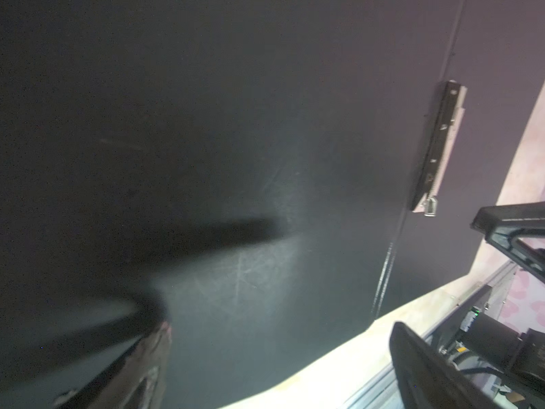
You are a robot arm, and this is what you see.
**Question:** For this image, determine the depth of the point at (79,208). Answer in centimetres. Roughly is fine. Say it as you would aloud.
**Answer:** Eight centimetres.

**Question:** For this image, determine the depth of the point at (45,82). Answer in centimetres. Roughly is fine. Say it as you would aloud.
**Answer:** Seven centimetres.

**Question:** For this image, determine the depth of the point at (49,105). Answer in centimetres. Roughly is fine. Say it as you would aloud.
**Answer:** Seven centimetres.

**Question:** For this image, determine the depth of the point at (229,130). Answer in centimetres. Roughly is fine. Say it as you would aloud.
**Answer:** Nine centimetres.

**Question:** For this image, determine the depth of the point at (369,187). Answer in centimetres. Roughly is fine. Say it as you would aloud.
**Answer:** Fifteen centimetres.

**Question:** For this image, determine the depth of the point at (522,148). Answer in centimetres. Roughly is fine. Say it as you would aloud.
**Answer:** Thirty centimetres.

